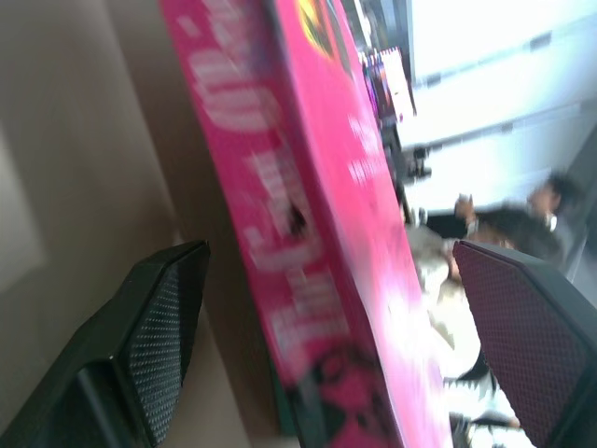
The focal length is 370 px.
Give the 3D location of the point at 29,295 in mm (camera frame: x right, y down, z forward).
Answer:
(-56, 14, 75)

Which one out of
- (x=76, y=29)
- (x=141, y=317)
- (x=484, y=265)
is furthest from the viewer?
(x=76, y=29)

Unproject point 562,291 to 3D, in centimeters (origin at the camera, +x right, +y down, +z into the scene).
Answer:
(4.8, 1.2, 6.6)

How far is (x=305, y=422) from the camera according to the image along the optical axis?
0.081 m

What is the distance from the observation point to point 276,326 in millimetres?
80

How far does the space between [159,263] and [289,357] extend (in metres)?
0.034

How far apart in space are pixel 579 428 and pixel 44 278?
0.105m

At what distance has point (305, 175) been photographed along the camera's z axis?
75 mm

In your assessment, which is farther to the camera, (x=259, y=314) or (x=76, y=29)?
(x=76, y=29)

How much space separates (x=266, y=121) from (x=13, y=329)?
6.4 cm

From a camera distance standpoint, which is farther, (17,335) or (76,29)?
(76,29)

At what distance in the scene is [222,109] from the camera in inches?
2.95

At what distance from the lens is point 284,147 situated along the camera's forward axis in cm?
7.4

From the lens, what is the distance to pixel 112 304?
66 mm

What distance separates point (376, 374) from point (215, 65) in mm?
73

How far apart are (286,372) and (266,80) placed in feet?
0.203

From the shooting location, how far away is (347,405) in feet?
0.261

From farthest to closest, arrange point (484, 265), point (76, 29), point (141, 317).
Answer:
point (76, 29)
point (484, 265)
point (141, 317)

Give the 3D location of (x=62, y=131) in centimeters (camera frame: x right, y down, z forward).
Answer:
(-6.0, -2.4, 9.4)

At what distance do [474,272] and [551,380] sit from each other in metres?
0.032

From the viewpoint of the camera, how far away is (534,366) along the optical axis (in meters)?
0.067

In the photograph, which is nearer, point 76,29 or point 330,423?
point 330,423

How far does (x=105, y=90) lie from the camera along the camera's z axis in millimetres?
113
